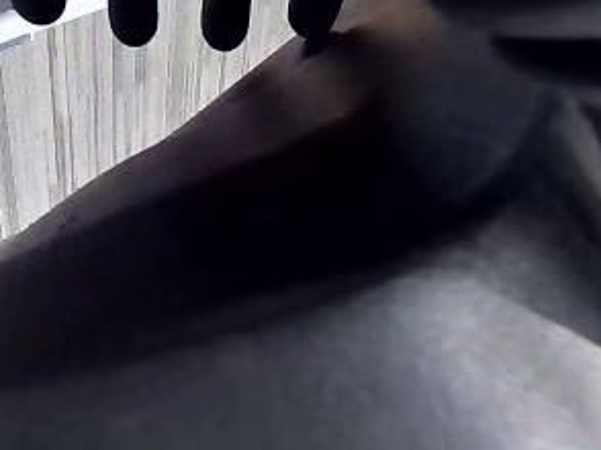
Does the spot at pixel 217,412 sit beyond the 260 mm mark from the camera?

No

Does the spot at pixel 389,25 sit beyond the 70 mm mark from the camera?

Yes

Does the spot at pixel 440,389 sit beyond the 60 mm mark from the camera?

Yes

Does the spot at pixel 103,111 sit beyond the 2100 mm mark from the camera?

No

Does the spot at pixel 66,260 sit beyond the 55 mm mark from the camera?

Yes

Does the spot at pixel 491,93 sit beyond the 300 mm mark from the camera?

No

